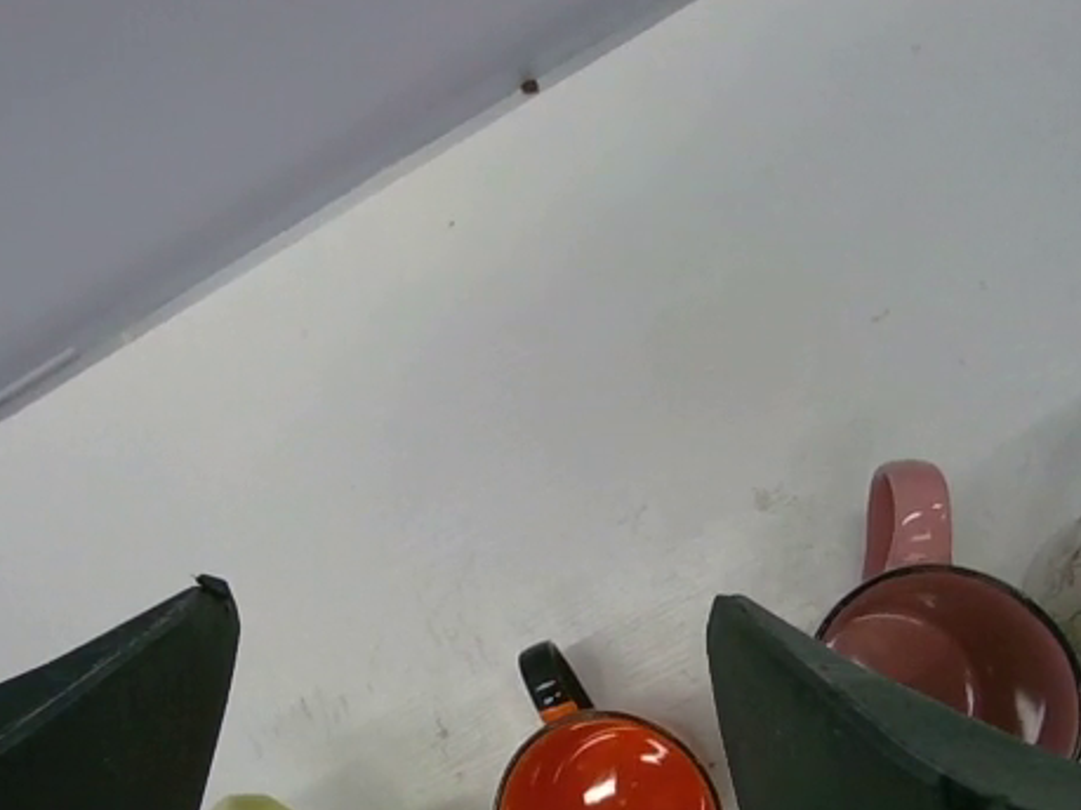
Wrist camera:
Does the pink mug lie within pixel columns 0 to width / 2?

no

In the picture, is moving to the pink mug from the centre a move away from or towards the left edge?

away from

Does the handle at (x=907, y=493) fall inside the left half of the frame?

no

A card covers exactly one half of the image, right or left. Which half must it be if the handle is showing?

left

